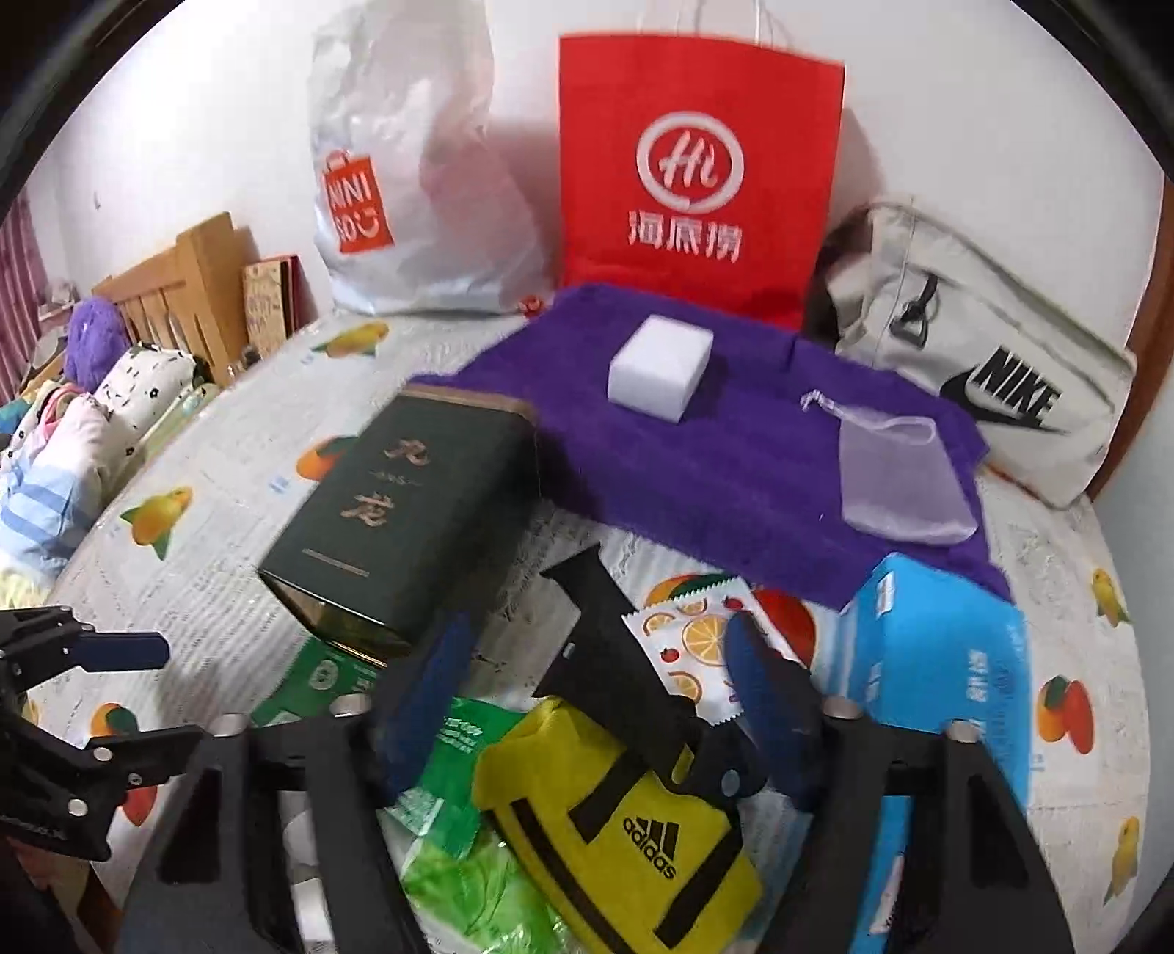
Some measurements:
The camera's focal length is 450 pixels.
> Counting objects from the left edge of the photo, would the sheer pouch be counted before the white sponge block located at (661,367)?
no
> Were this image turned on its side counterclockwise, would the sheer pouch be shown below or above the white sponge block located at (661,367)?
above
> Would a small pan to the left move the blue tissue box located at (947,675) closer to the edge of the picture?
yes
